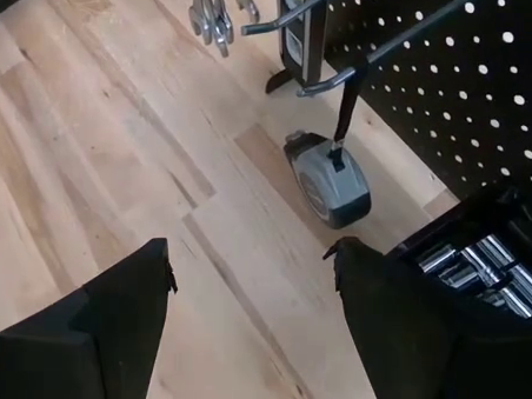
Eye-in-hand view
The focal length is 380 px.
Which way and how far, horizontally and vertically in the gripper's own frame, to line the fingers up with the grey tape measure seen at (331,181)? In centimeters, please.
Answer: Right by 5.6 centimeters, then down by 2.2 centimeters.
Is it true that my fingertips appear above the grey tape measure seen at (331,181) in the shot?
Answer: No.
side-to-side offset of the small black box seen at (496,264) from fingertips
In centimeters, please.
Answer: Right by 16.6 centimeters.
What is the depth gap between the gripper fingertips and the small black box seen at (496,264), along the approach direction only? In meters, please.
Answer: Approximately 0.115 meters.
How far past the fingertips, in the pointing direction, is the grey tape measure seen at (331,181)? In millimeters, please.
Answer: Approximately 121 millimeters.
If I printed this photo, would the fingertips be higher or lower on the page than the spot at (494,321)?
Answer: Higher.
